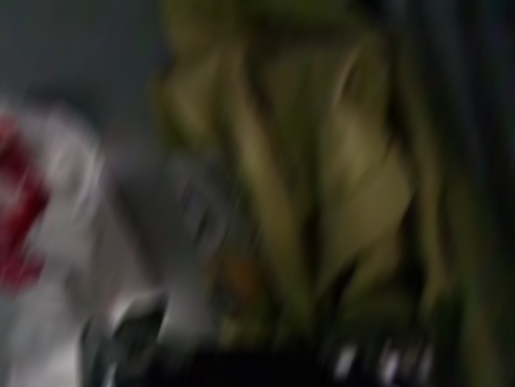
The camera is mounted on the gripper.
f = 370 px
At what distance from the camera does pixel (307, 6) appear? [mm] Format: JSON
{"answer_mm": 126}
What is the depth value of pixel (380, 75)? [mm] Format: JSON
{"answer_mm": 120}
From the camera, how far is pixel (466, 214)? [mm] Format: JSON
{"answer_mm": 131}
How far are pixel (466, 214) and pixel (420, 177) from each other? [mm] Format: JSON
{"answer_mm": 23}
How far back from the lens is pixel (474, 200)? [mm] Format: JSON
{"answer_mm": 133}
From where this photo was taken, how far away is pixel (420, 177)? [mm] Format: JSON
{"answer_mm": 126}
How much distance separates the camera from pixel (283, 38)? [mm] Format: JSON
{"answer_mm": 136}
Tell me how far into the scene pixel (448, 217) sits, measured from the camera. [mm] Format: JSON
{"answer_mm": 130}
